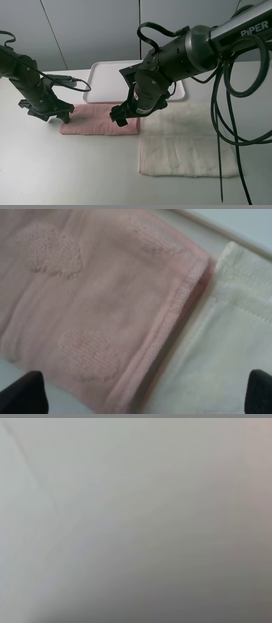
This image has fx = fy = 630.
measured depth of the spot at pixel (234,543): 11.1 cm.
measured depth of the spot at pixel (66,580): 11.5 cm.
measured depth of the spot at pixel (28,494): 11.2 cm.
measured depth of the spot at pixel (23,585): 11.6 cm.
